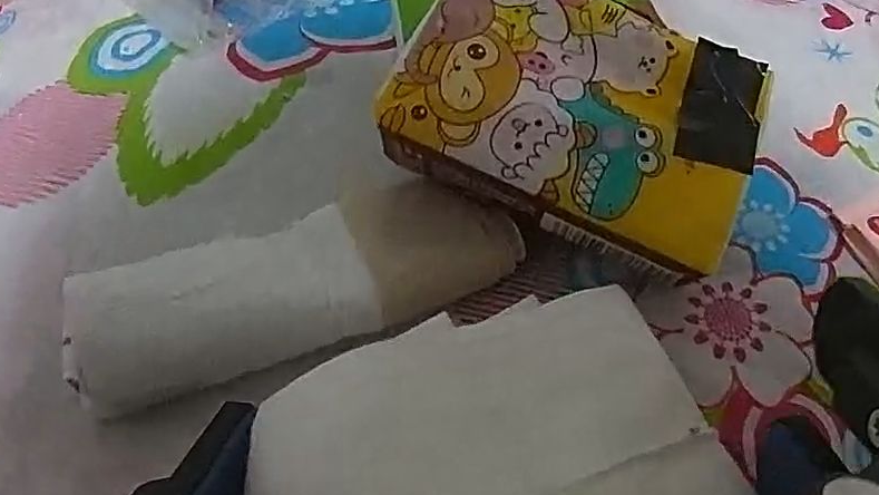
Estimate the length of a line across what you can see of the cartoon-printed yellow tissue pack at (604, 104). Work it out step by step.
Actual size ~ 7.4 cm
Edges: (418, 26), (754, 167)
Size in pixels = sqrt((754 - 418)**2 + (167 - 26)**2) = 364 px
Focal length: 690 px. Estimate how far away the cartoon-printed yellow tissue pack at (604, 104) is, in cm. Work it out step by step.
Distance = focal length * actual size / size in pixels = 690 * 7.4 / 364 = 14.0 cm
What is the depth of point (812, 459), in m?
0.09
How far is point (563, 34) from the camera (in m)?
0.14
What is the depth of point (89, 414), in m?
0.12
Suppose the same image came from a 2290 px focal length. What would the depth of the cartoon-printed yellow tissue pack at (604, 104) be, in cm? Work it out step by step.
Distance = focal length * actual size / size in pixels = 2290 * 7.4 / 364 = 46.6 cm
